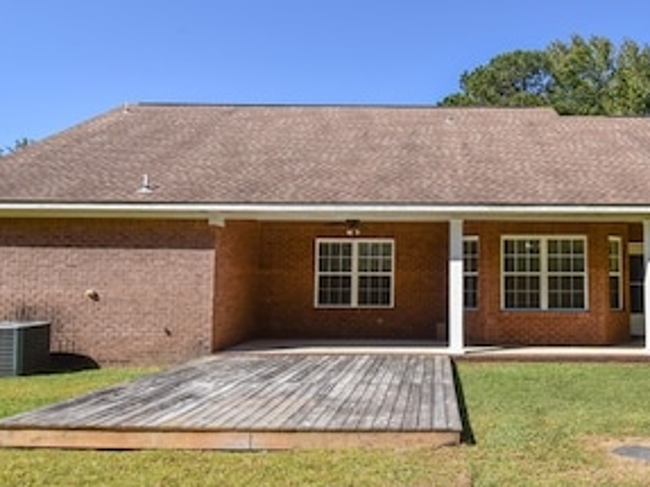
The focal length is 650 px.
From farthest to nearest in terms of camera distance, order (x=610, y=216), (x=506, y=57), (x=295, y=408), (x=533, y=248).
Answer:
(x=506, y=57), (x=533, y=248), (x=610, y=216), (x=295, y=408)

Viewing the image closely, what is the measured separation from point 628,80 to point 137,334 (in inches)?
1408

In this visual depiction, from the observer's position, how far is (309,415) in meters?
6.94

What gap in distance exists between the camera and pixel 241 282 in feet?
45.2

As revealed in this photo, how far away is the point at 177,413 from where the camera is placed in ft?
23.5

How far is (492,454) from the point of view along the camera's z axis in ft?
19.0

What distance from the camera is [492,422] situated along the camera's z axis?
701cm

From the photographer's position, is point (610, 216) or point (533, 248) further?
point (533, 248)

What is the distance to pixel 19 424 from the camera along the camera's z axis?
269 inches

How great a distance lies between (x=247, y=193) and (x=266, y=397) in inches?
202

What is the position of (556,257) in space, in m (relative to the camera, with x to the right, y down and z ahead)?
(4.81, 0.29, 12.89)

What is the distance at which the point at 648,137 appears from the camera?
1492cm

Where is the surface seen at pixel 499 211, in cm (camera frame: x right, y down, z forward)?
(315, -57, 1128)

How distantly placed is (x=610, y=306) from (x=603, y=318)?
0.41 m

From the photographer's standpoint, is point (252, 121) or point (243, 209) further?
point (252, 121)

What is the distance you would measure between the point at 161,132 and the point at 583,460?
1295 centimetres

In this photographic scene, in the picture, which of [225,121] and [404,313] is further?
[225,121]

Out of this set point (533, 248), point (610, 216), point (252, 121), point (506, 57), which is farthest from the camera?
point (506, 57)

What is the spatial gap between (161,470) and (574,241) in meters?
9.60

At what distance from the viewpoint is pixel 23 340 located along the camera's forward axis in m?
11.5

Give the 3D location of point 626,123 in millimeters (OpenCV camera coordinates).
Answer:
(8075, -3220, 16246)

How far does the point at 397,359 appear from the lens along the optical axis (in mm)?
11440

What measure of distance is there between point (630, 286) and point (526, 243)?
315 centimetres
